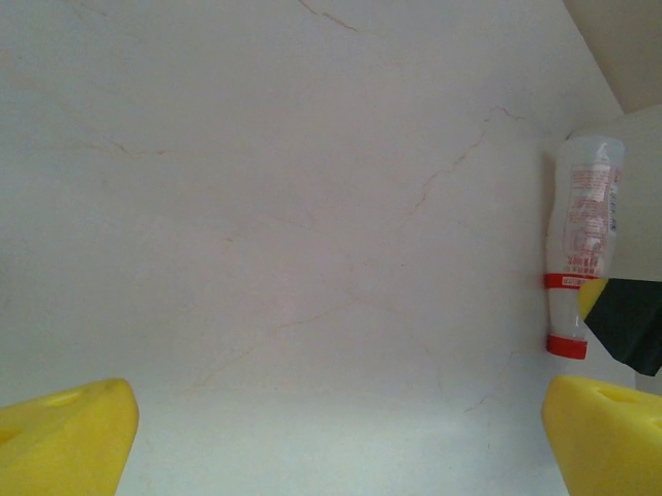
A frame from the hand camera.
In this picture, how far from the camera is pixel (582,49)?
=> ~53.1 centimeters.
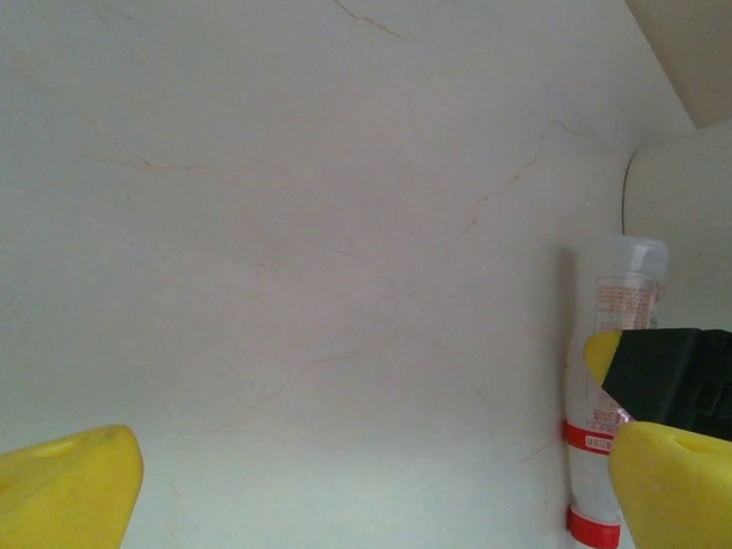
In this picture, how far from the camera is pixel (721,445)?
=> ~7.8 centimeters.
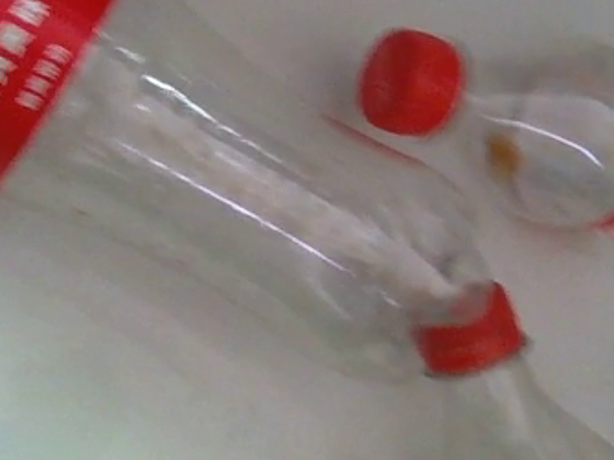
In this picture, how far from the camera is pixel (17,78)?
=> ~13.3 centimeters.
